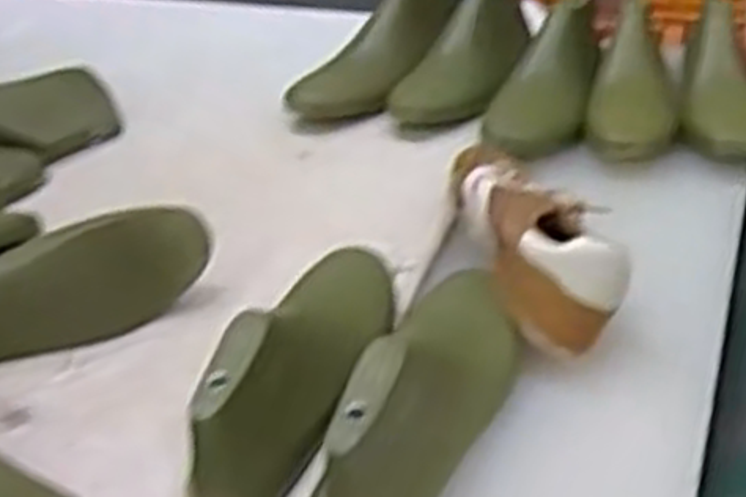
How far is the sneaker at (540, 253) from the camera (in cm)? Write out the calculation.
Edge pixels: (456, 156), (603, 331)
Real size across the view: about 18.5 cm
Size in pixels = sqrt((603 - 456)^2 + (331 - 156)^2) = 229 px
Focal length: about 1210 px
Depth = focal length * real size / size in pixels = 1210 * 18.5 / 229 = 97.8 cm
